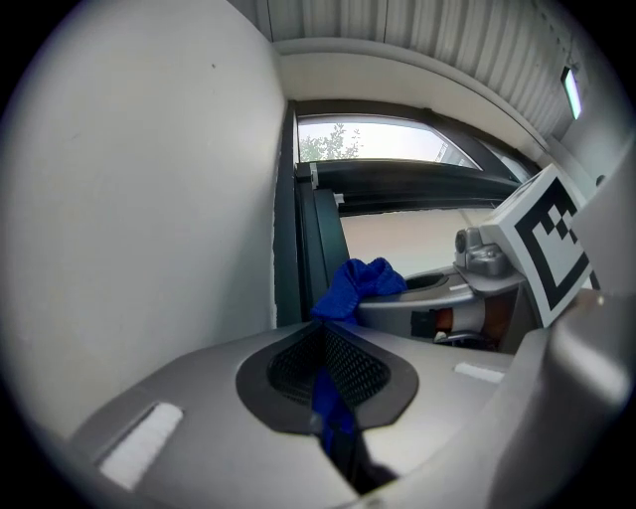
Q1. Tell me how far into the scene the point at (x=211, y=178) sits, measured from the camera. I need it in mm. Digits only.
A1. 88

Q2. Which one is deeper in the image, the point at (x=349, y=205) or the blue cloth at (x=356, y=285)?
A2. point at (x=349, y=205)

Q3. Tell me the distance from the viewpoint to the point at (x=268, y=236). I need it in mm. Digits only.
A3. 182

